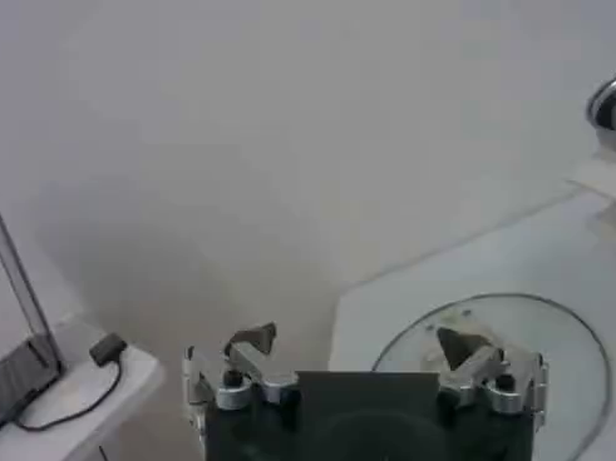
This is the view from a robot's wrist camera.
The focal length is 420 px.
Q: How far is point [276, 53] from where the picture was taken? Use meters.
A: roughly 0.648 m
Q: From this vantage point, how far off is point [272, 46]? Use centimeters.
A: roughly 64.6 cm
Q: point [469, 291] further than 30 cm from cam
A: yes
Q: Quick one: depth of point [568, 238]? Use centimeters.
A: roughly 58.1 cm
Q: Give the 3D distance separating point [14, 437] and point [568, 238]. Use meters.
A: roughly 0.757 m
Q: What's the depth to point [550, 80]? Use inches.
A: roughly 23.4 in
